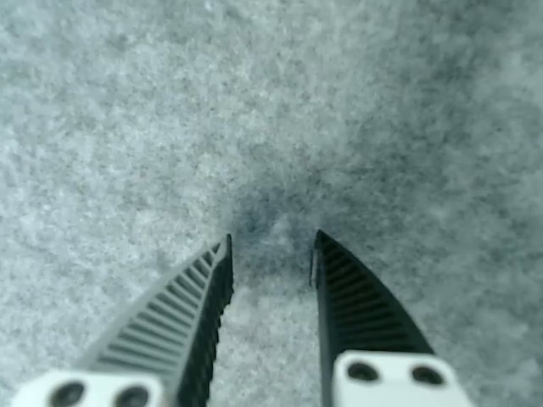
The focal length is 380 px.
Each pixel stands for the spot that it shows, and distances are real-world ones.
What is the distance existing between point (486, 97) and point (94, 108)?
0.116 meters

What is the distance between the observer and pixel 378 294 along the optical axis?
3.83 inches

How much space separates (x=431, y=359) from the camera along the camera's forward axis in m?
0.076

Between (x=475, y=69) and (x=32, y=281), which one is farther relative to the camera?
(x=32, y=281)

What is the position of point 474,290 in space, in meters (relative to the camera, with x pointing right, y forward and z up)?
(0.065, 0.123, -0.027)

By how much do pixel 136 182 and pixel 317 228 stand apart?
0.197 ft

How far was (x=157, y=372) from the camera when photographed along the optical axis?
0.075 meters

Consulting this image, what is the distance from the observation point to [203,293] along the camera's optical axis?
9.7 cm

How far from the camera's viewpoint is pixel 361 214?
121mm

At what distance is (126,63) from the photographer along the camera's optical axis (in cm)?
11.5

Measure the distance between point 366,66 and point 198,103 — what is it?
51mm

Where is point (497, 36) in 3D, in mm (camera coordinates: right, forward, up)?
(62, 106, 47)

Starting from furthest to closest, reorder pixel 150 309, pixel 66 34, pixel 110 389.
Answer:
pixel 66 34 → pixel 150 309 → pixel 110 389

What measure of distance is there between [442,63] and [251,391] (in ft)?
0.408

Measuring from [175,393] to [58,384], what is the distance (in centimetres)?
2.1

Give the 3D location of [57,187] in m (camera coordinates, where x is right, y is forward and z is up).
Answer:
(-0.070, 0.125, 0.006)

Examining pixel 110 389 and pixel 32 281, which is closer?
pixel 110 389

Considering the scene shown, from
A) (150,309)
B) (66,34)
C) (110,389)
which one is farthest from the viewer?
(66,34)

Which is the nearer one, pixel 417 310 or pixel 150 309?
pixel 150 309

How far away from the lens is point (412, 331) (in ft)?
0.280

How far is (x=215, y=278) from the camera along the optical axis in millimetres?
104

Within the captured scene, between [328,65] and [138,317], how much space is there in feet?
0.277

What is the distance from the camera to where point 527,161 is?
113 mm
